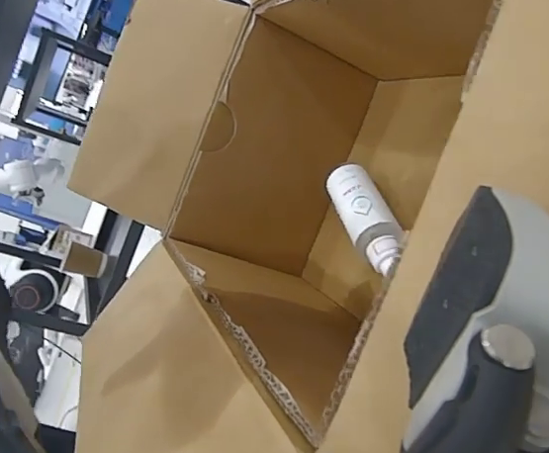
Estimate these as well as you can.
distance from camera to point (259, 150) in inches? Format: JSON
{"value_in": 17.9}
camera to point (265, 15) distance pls
I need it in inches. Format: JSON
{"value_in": 16.2}
Say which is nearer to the lens: point (461, 143) or point (176, 155). Format: JSON
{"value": "point (461, 143)"}
Which is farther out, point (432, 335) or point (411, 105)? Format: JSON
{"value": "point (411, 105)"}
Point (413, 135) — depth in inches? Format: JSON
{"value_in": 16.2}
how far away is point (413, 135) from point (259, 150)
I need it in inches. Format: JSON
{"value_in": 5.6}
